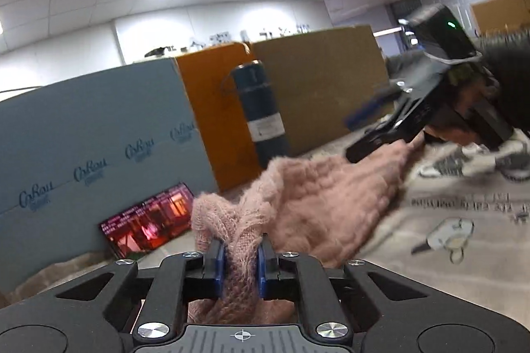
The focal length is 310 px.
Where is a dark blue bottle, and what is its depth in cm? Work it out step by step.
Pixel: (259, 111)
Edges: (245, 118), (277, 108)
Span in the image = √((277 − 245)² + (118 − 108)²) = 34 px
Real span ≈ 6.4 cm
Distance from the camera = focal length × real span ÷ span in the image = 310 × 6.4 ÷ 34 = 58.4 cm
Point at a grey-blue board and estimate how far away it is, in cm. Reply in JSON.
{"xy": [59, 147], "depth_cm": 35.6}
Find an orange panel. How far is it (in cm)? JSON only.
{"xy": [214, 115], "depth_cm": 57.0}
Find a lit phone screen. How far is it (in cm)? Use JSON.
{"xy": [149, 223], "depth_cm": 42.0}
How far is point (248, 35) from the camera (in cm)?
478.5
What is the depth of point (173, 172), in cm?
48.2
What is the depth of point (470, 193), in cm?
23.4
